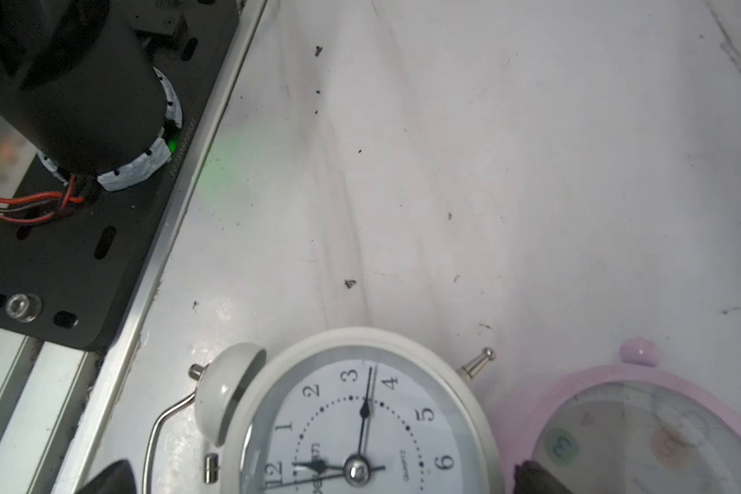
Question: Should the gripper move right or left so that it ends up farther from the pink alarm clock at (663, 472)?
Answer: Left

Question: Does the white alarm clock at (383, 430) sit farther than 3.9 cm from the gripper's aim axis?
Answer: No

